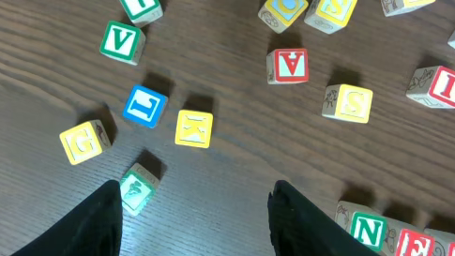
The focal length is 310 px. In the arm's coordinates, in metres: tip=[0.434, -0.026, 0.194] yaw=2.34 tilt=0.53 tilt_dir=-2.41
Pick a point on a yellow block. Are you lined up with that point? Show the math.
Yellow block: pixel (194, 121)
Where the gripper would land: (188, 143)
Offset right in the image ≈ 0.006 m
Offset up in the image ≈ 0.019 m
Image right, in the arm's axes = (cos(yaw), sin(yaw)) = (cos(2.34), sin(2.34)) = (-0.696, 0.718)
Image up, in the arm's axes = (-sin(yaw), cos(yaw)) = (-0.718, -0.696)
Move = offset right * image right + offset up * image up = 0.006 * (-0.696, 0.718) + 0.019 * (-0.718, -0.696) = (-0.018, -0.009) m
Target = tip + move = (0.434, -0.026) + (-0.018, -0.009) = (0.416, -0.035) m
Distance to move = sqrt((-0.018)^2 + (-0.009)^2) = 0.02012 m
Lined up (within 0.02 m)? 0.02012 >= 0.02, so no
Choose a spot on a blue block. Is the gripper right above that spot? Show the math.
Blue block: pixel (146, 103)
Where the gripper would land: (188, 143)
Offset right in the image ≈ -0.036 m
Offset up in the image ≈ 0.035 m
Image right, in the arm's axes = (cos(yaw), sin(yaw)) = (cos(2.34), sin(2.34)) = (-0.696, 0.718)
Image up, in the arm's axes = (-sin(yaw), cos(yaw)) = (-0.718, -0.696)
Move = offset right * image right + offset up * image up = -0.036 * (-0.696, 0.718) + 0.035 * (-0.718, -0.696) = (0.000, -0.050) m
Target = tip + move = (0.434, -0.026) + (0.000, -0.050) = (0.434, -0.076) m
Distance to move = sqrt(0.000^2 + (-0.050)^2) = 0.050 m
Lined up (within 0.02 m)? 0.050 >= 0.02, so no
